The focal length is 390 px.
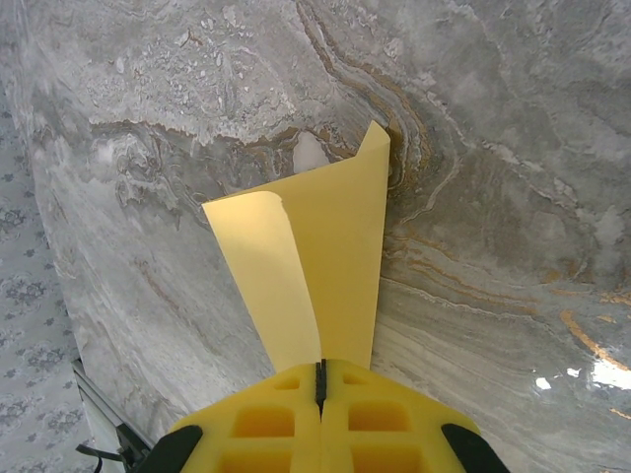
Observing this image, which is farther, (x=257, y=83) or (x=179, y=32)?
(x=179, y=32)

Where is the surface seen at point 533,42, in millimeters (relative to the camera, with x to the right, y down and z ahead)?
(56, -50, 98)

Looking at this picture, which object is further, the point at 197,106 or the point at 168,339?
the point at 168,339

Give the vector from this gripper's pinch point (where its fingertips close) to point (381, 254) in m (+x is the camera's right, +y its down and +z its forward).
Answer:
(0.024, -0.029, 0.054)

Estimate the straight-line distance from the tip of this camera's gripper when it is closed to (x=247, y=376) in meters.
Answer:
0.16

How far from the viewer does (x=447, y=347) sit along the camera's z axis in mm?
138

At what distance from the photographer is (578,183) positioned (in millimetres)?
99

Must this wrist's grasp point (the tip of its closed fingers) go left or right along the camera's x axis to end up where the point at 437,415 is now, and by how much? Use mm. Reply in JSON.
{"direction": "right", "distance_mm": 19}

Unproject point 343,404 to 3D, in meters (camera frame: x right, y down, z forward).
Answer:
(0.005, 0.031, 0.070)

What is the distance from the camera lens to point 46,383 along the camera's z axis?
24.30 inches

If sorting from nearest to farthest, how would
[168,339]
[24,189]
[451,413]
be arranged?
[451,413] → [168,339] → [24,189]

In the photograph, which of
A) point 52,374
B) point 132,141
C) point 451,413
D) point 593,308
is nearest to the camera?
point 451,413

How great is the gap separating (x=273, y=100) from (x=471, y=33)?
86 mm

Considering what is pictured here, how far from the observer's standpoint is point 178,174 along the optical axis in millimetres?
239

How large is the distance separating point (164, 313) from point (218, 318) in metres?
0.09

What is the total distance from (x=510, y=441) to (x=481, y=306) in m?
0.05

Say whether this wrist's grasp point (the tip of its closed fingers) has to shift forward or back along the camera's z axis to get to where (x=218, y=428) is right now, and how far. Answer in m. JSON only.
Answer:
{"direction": "back", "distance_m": 0.030}

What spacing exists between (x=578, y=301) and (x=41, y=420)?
77.9 centimetres

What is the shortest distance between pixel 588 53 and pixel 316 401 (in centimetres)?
10.1

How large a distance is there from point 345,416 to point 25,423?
755 millimetres

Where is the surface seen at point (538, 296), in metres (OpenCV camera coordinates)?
(0.065, 0.017, 0.112)

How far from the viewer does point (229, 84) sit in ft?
0.60

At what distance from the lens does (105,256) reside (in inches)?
14.89

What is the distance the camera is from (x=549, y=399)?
118 mm

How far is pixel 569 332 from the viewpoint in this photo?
109 millimetres

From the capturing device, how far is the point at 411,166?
0.13 metres

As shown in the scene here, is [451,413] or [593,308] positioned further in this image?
[593,308]
